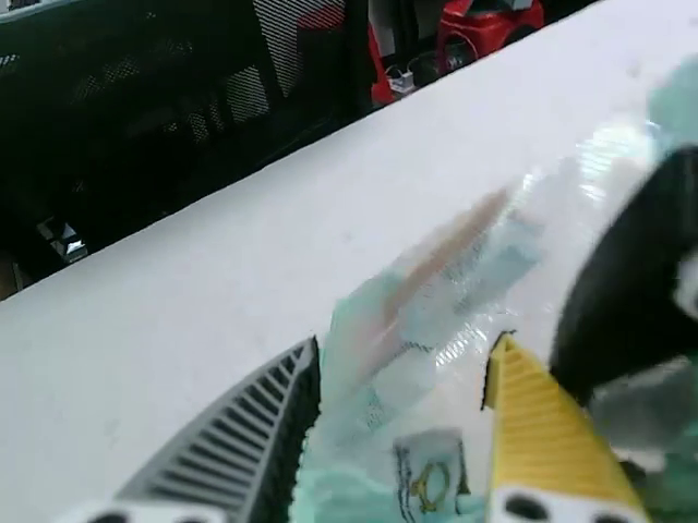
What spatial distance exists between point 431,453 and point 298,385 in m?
0.148

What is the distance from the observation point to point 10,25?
15.14 inches

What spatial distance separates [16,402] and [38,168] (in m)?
0.286

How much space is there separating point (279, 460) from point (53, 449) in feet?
0.884

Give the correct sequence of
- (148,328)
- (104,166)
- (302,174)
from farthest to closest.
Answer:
(104,166)
(302,174)
(148,328)

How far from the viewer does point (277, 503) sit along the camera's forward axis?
0.093 meters

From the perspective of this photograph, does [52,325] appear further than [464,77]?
No

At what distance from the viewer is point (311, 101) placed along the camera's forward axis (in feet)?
2.177

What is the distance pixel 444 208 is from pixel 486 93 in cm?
18.1

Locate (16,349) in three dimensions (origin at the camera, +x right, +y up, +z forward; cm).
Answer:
(-24.9, -6.6, 37.1)

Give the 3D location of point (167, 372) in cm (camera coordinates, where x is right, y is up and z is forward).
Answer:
(-11.7, -7.1, 31.9)

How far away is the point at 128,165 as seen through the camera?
0.566 meters

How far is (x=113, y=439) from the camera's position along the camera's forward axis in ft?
0.955

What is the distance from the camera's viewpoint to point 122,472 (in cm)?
27.4

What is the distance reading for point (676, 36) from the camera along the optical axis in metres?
0.485

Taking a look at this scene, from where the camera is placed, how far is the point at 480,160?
40.4 cm

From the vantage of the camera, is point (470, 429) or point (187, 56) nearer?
point (470, 429)

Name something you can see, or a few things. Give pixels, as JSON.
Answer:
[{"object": "tan pencil-like stick", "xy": [452, 240]}]
